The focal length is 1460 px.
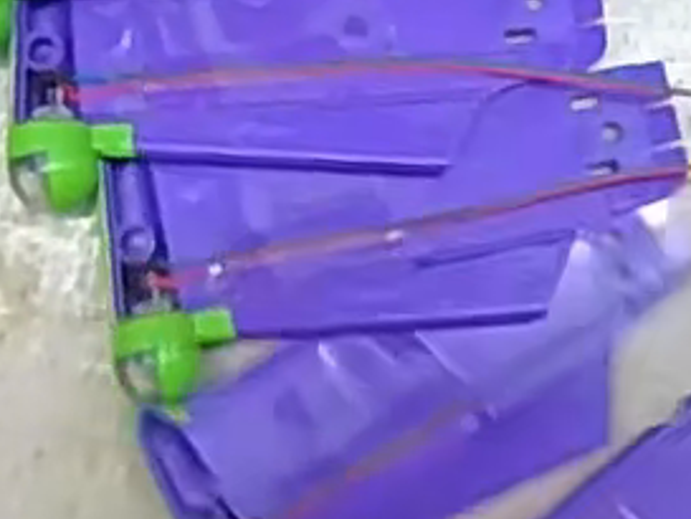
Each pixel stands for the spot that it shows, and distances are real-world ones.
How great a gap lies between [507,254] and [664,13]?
0.05 meters

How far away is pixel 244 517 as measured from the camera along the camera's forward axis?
8.87 inches

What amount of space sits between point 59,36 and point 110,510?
0.07 m

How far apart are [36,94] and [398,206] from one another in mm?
57

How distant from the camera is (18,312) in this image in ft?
0.75

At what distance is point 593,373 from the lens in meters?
0.23

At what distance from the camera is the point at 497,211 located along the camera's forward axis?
0.741 feet

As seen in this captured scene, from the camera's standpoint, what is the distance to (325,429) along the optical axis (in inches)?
8.98

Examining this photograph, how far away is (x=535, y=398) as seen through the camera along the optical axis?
0.749ft

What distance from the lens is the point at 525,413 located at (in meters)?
0.23

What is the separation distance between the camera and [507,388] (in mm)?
228

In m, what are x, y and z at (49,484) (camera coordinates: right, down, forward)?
(-0.044, 0.034, 0.228)

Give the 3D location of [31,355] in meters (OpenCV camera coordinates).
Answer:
(-0.047, 0.014, 0.229)

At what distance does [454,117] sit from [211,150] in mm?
38

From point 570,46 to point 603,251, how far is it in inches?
1.30

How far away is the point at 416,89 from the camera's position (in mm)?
227

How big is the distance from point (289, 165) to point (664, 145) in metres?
0.06

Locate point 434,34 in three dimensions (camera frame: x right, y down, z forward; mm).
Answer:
(14, -35, 227)
